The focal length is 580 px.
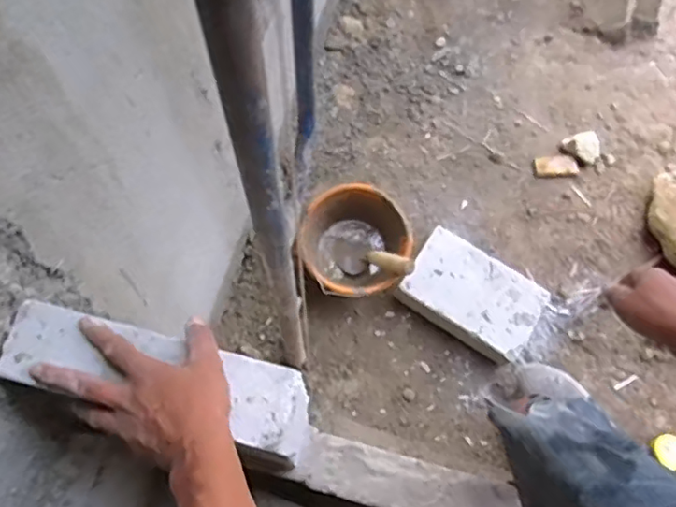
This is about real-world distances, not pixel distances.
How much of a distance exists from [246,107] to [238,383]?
25.0 cm

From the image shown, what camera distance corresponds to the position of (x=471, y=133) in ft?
5.277

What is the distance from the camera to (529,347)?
1411 millimetres

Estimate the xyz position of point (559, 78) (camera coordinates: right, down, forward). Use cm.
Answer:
(65.1, -51.5, 171.2)

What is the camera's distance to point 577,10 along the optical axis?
5.865ft

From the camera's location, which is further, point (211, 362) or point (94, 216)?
point (94, 216)

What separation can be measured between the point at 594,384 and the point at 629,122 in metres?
0.769

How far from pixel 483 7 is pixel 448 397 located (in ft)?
3.864

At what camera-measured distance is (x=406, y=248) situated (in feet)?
4.321

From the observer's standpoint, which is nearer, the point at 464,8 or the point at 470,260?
the point at 470,260

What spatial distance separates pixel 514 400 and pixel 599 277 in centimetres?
39.0

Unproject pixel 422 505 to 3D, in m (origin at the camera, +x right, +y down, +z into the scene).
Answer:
(0.150, 0.450, 1.037)

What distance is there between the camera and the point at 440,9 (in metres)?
1.750

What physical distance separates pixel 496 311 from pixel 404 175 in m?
0.441

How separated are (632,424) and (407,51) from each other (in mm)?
1146

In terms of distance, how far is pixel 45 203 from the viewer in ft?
1.769

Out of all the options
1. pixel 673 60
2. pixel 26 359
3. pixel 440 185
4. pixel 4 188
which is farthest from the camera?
pixel 673 60

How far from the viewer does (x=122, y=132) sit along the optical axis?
0.652 m

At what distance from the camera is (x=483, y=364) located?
1.392 metres

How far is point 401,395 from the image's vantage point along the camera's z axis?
1.351m

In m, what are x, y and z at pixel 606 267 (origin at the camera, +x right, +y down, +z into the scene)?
(0.679, 0.037, 1.474)

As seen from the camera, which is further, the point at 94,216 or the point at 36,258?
the point at 94,216

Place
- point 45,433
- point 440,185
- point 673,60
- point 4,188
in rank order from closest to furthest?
point 4,188, point 45,433, point 440,185, point 673,60
